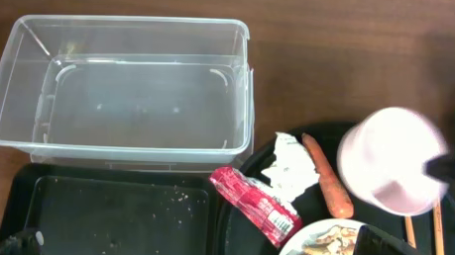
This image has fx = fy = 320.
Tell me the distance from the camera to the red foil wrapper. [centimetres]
approx. 42.1 cm

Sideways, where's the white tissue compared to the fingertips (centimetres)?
12.4 cm right

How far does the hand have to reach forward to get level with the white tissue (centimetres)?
approx. 29.7 cm

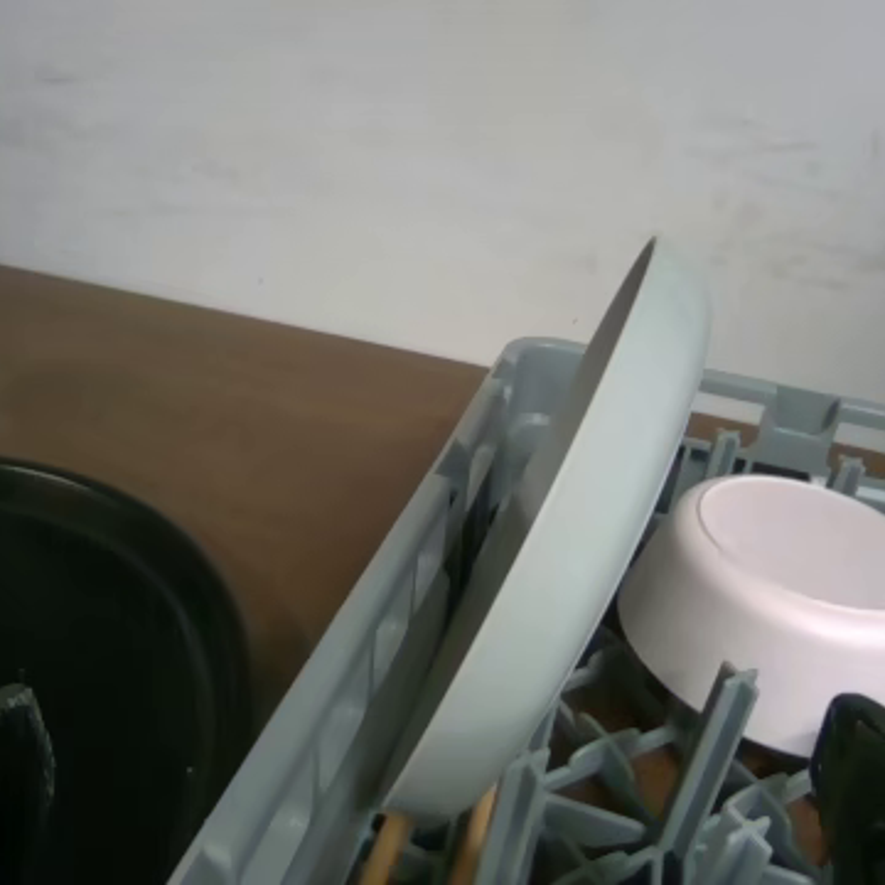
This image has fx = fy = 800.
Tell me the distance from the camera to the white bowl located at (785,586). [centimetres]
approx. 25.8 cm

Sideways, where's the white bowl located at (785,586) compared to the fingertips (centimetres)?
11.7 cm right

